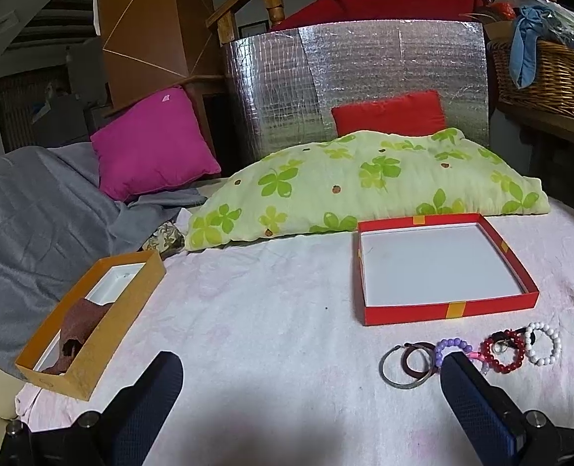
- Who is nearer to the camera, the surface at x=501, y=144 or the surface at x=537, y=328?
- The nearer one is the surface at x=537, y=328.
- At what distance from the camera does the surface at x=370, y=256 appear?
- 53 cm from the camera.
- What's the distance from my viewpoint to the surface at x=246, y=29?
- Maybe 345 cm.
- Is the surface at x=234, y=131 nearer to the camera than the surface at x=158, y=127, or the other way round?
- The surface at x=158, y=127, it seems.
